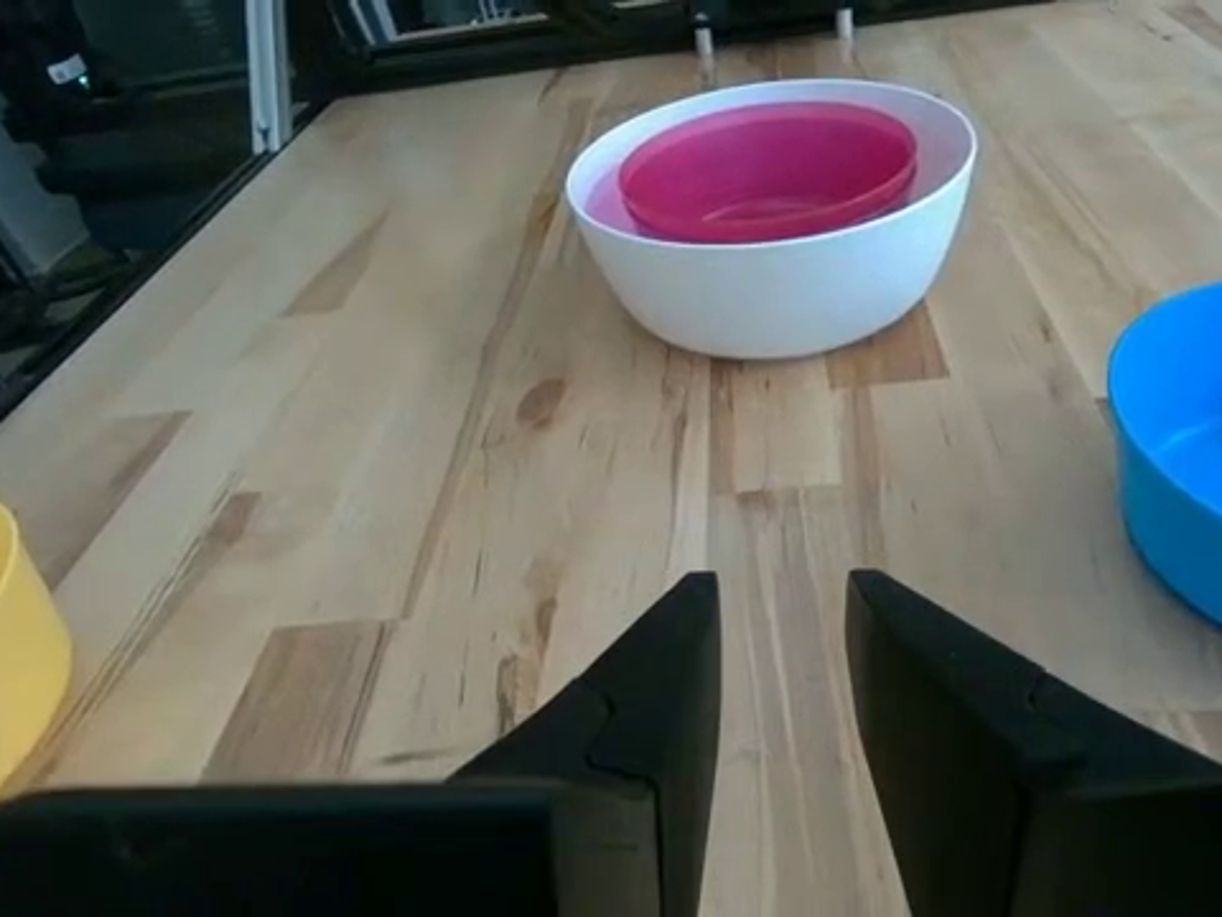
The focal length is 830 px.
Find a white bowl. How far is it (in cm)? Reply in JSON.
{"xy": [775, 276], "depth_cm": 28.2}
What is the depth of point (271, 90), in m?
0.611
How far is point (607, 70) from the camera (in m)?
0.656
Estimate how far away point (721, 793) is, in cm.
19.8
